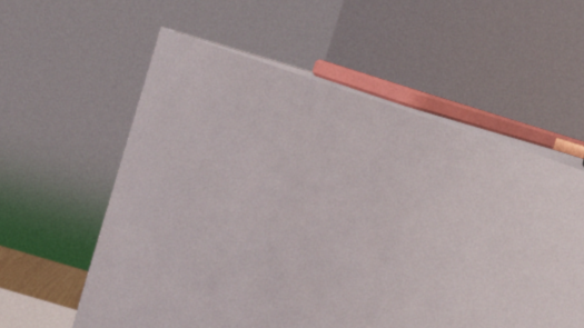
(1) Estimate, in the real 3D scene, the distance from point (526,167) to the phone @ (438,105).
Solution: approx. 12.6 centimeters
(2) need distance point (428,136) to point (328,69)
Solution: approx. 13.0 centimeters
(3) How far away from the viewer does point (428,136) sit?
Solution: approx. 41.1 centimeters
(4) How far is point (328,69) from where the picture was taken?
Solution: approx. 53.3 centimeters
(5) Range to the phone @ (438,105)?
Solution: approx. 49.9 centimeters
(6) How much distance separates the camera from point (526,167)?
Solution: approx. 37.7 centimeters
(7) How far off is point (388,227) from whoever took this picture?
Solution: approx. 41.9 centimeters
